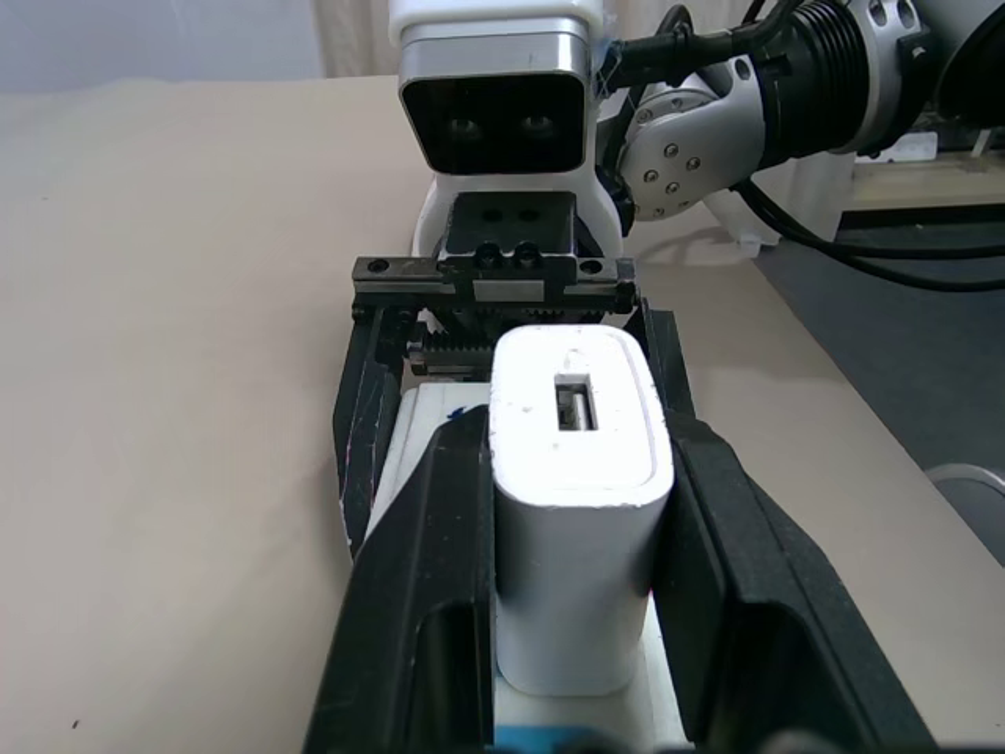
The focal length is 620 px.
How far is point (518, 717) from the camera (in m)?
0.09
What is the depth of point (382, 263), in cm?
17.6
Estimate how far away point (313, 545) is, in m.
0.17
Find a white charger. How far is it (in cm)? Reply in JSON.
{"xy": [577, 501], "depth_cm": 7.2}
